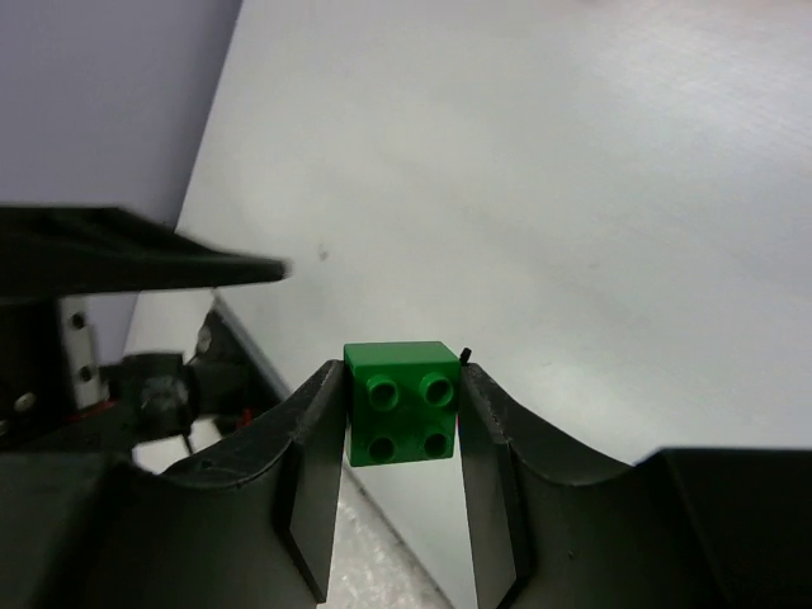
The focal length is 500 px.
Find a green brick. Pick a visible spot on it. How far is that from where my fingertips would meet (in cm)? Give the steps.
Where the fingertips would meet: at (401, 372), depth ~ 14.9 cm
Green brick: at (404, 386), depth ~ 13.1 cm
Forward = object depth - fingertip depth = 13.1 - 14.9 = -1.8 cm
Right of the fingertips ~ 0.1 cm
Down from the fingertips ~ 0.1 cm
Total distance = sqrt(forward**2 + right**2 + down**2) = sqrt((-1.8)**2 + 0.1**2 + 0.1**2) = 1.8 cm
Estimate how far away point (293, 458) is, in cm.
8.1
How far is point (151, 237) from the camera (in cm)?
17.3
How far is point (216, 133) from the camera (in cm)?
59.9
